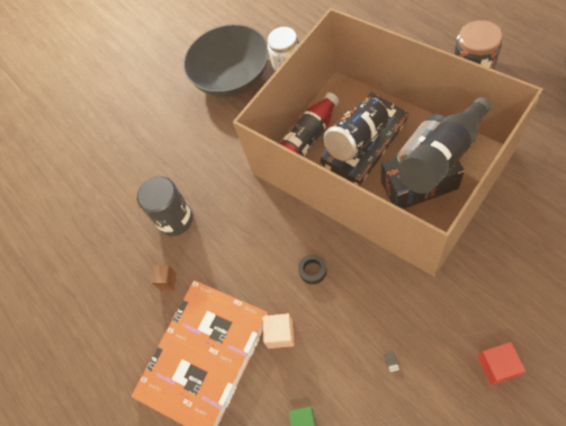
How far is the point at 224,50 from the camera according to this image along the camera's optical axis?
3.835 ft

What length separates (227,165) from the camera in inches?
41.55

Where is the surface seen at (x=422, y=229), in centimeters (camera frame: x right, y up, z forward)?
(20.6, -2.4, 77.0)

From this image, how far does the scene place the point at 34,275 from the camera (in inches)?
39.63

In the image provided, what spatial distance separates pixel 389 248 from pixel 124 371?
51.1 cm

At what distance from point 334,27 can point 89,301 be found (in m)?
0.702

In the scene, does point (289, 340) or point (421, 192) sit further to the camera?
point (289, 340)

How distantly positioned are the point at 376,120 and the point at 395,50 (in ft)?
0.475

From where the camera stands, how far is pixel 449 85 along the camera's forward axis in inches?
37.02

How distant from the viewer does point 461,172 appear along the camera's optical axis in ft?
2.948

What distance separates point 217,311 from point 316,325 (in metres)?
0.172

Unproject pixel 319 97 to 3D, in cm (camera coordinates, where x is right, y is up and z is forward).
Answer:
(7.6, 24.3, 109.4)

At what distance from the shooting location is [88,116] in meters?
1.172

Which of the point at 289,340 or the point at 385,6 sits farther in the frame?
the point at 385,6

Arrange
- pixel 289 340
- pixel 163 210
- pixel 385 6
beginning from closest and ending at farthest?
pixel 289 340, pixel 163 210, pixel 385 6

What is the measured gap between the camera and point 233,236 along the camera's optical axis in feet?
3.218

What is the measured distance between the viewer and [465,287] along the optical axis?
874mm

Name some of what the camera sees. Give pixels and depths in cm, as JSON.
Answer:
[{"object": "bottle", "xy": [442, 148], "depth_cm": 75.9}, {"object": "can", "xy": [356, 129], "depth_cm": 88.3}, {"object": "cube", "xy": [501, 363], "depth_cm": 77.3}, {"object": "book", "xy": [201, 358], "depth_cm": 85.7}]
